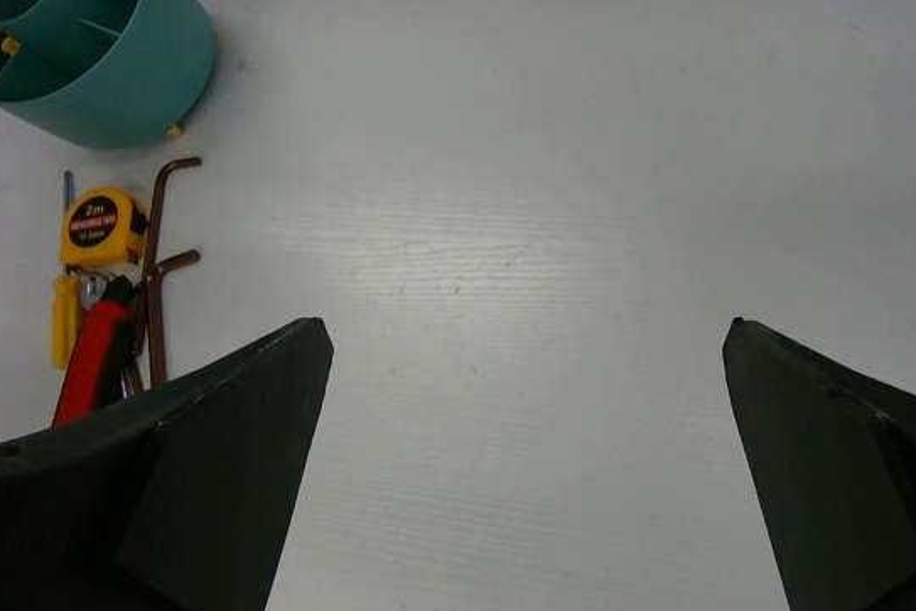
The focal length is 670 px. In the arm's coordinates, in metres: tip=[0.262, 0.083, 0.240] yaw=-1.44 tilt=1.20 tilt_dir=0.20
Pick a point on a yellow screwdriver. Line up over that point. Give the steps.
Yellow screwdriver: pixel (64, 319)
Going straight down, the gripper lands at: (614, 416)
Offset right in the picture ≈ -0.373 m
Offset up in the picture ≈ 0.070 m
Picture right, in the arm's axes = (cos(yaw), sin(yaw)) = (cos(-1.44), sin(-1.44)) = (0.130, -0.991)
Picture up, in the arm's axes = (-sin(yaw), cos(yaw)) = (0.991, 0.130)
Move = offset right × picture right + offset up × picture up = -0.373 × (0.130, -0.991) + 0.070 × (0.991, 0.130) = (0.021, 0.379) m
Goal = tip + move = (0.262, 0.083) + (0.021, 0.379) = (0.283, 0.462) m
Distance to move = √(0.021² + 0.379²) = 0.380 m
Lined up already (within 0.02 m)? 0.380 ≥ 0.02, so no
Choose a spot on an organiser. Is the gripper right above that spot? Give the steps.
Organiser: pixel (98, 31)
Going straight down, the gripper lands at: (614, 416)
Offset right in the picture ≈ -0.319 m
Offset up in the picture ≈ 0.245 m
Picture right, in the arm's axes = (cos(yaw), sin(yaw)) = (cos(-1.44), sin(-1.44)) = (0.130, -0.991)
Picture up, in the arm's axes = (-sin(yaw), cos(yaw)) = (0.991, 0.130)
Move = offset right × picture right + offset up × picture up = -0.319 × (0.130, -0.991) + 0.245 × (0.991, 0.130) = (0.201, 0.348) m
Goal = tip + move = (0.262, 0.083) + (0.201, 0.348) = (0.463, 0.431) m
Distance to move = √(0.201² + 0.348²) = 0.402 m
Lined up (within 0.02 m)? 0.402 ≥ 0.02, so no
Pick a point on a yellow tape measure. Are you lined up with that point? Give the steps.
Yellow tape measure: pixel (100, 227)
Going straight down, the gripper lands at: (614, 416)
Offset right in the picture ≈ -0.353 m
Offset up in the picture ≈ 0.134 m
Picture right, in the arm's axes = (cos(yaw), sin(yaw)) = (cos(-1.44), sin(-1.44)) = (0.130, -0.991)
Picture up, in the arm's axes = (-sin(yaw), cos(yaw)) = (0.991, 0.130)
Move = offset right × picture right + offset up × picture up = -0.353 × (0.130, -0.991) + 0.134 × (0.991, 0.130) = (0.087, 0.367) m
Goal = tip + move = (0.262, 0.083) + (0.087, 0.367) = (0.349, 0.450) m
Distance to move = √(0.087² + 0.367²) = 0.377 m
Lined up (within 0.02 m)? 0.377 ≥ 0.02, so no
